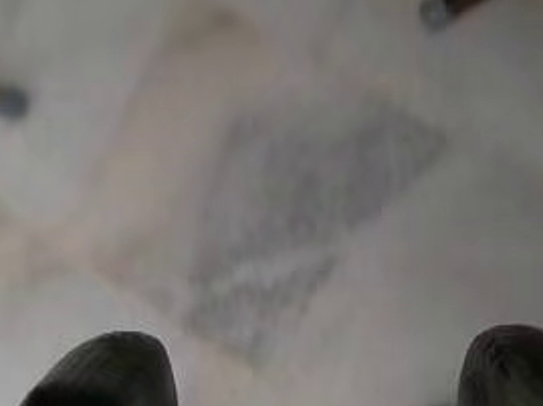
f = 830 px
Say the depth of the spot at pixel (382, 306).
67.1 centimetres
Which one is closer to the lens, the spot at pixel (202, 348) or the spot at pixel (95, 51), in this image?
The spot at pixel (202, 348)
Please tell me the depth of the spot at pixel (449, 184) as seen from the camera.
68.4 centimetres
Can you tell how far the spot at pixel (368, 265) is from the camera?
68.1 centimetres
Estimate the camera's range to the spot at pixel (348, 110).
71.8 centimetres
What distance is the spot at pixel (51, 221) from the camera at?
74.8 centimetres
